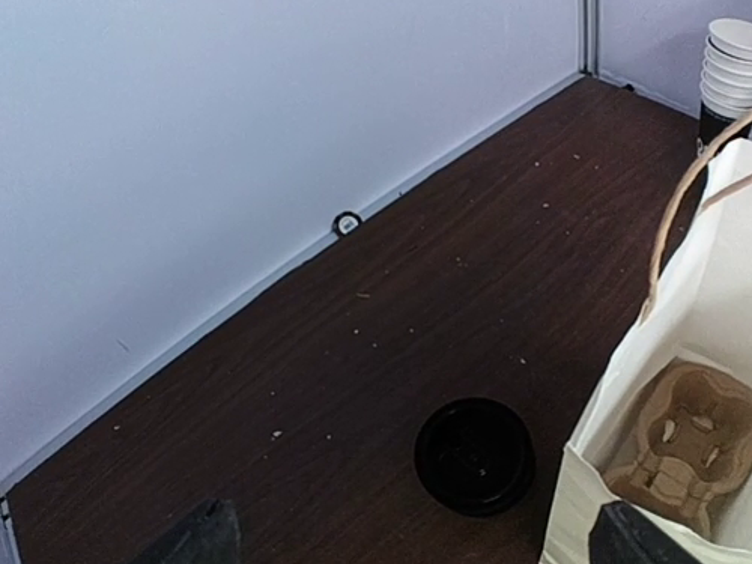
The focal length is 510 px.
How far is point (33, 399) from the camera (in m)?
0.479
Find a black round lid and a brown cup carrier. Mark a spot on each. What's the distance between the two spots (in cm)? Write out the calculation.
Black round lid: at (473, 451), depth ≈ 37.8 cm
Brown cup carrier: at (703, 427), depth ≈ 38.6 cm
Offset in the image plane ≈ 21.2 cm
Depth offset = 38.6 − 37.8 = 0.8 cm
Total distance = √(offset in the image plane² + depth offset²) = √(21.2² + 0.8²) = 21.2 cm
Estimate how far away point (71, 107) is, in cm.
38.3
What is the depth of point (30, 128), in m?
0.364
